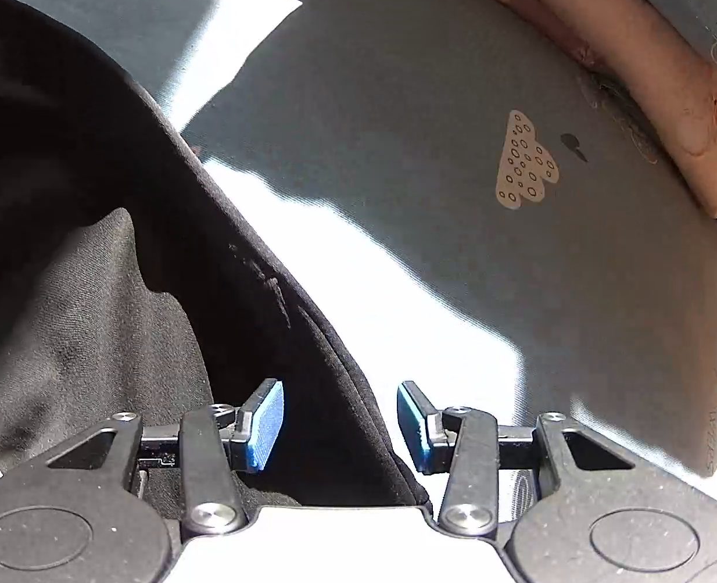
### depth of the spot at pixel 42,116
About 20 cm.

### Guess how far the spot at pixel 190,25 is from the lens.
Around 28 cm.

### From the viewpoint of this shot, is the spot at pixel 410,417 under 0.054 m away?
no

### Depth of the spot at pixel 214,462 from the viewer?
Looks like 7 cm.

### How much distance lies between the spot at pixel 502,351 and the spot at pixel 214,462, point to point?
approx 25 cm

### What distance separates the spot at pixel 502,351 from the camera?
Close to 28 cm.

